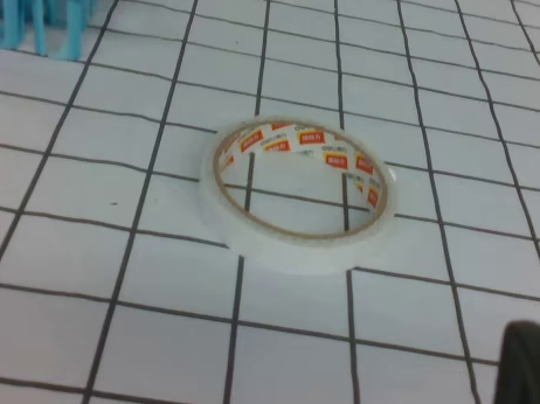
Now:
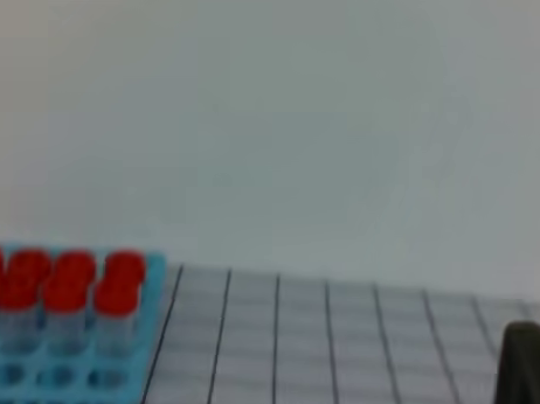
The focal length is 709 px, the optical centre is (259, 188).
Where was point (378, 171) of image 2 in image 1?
out of view
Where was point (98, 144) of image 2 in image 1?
out of view
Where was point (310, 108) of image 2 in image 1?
out of view
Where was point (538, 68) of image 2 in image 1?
out of view
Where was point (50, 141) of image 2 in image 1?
out of view
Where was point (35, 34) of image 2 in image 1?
out of view
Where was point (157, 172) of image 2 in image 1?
out of view
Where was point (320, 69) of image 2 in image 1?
out of view
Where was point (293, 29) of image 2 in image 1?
out of view
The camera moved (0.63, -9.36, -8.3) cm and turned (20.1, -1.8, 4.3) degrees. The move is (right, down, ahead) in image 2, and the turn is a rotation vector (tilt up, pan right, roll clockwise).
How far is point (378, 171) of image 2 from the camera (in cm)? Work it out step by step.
In image 1: out of view, so can't triangulate
Depth by eye: about 65.5 cm
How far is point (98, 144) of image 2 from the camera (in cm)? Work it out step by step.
In image 1: out of view, so can't triangulate
Depth by eye: about 65.5 cm
